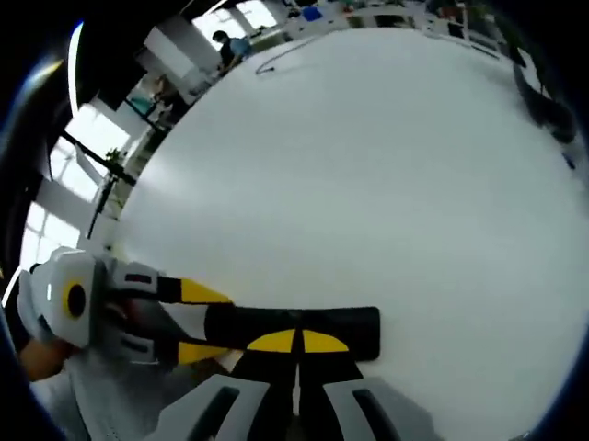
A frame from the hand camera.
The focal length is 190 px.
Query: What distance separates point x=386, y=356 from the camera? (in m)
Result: roughly 0.106 m
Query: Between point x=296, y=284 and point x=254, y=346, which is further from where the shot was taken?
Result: point x=296, y=284
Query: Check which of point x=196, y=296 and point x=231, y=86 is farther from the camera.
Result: point x=231, y=86
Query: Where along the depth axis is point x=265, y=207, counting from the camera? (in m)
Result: roughly 0.199 m
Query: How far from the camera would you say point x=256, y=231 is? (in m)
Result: roughly 0.191 m
